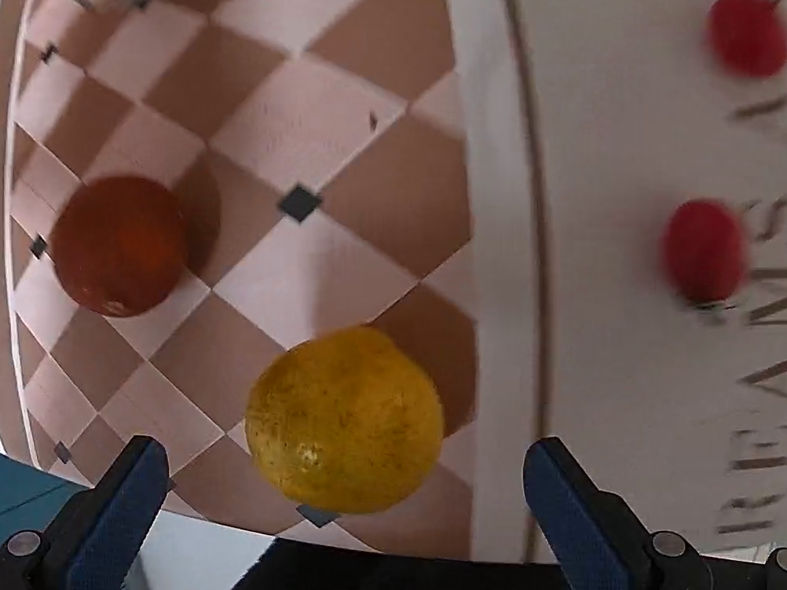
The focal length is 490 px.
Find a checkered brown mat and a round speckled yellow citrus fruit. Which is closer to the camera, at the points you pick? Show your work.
Checkered brown mat: at (348, 105), depth ≈ 16.4 cm
Round speckled yellow citrus fruit: at (345, 418), depth ≈ 11.9 cm
Comparison: 11.9 < 16.4
Answer: round speckled yellow citrus fruit
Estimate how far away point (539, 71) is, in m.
0.139
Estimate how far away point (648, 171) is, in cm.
13.0
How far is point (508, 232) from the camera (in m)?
0.149
